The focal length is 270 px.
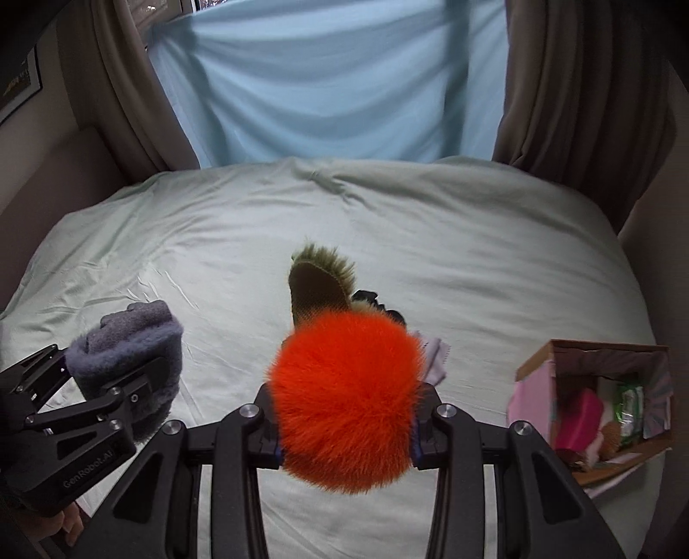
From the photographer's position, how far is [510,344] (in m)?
0.330

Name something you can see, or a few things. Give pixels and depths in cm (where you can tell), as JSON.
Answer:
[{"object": "orange plush", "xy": [345, 400], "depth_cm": 7.0}, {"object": "box", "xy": [603, 465]}]

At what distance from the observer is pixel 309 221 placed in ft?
1.718

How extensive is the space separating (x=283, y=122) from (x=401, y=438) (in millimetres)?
1014

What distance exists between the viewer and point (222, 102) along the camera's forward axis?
28.89 inches

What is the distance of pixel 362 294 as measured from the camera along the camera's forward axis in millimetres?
385

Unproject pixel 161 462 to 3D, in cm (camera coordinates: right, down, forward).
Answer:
(-5.2, 4.8, 4.9)

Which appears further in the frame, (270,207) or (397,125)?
(397,125)

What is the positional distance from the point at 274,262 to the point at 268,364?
0.195 meters

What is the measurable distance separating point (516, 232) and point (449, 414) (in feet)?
1.687

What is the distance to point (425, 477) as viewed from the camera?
25.1 centimetres

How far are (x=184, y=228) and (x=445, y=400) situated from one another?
0.687m

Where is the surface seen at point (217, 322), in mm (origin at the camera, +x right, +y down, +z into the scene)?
(-217, 49, 410)

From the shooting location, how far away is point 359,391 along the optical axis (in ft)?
0.233

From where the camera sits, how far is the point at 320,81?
649 mm

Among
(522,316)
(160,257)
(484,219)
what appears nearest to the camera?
(522,316)

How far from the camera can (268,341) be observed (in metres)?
0.382
